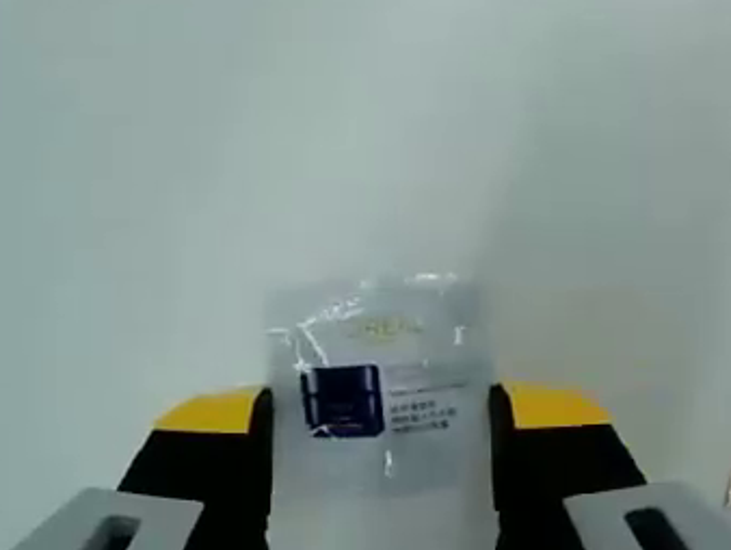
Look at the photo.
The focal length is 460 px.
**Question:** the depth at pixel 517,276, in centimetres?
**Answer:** 13.4cm

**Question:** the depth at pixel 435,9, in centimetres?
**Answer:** 14.9cm

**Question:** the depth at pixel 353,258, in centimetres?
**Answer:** 13.6cm

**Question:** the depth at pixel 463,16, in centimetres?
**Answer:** 14.8cm

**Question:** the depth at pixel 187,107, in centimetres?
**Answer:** 14.5cm

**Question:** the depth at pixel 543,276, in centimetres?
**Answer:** 13.3cm

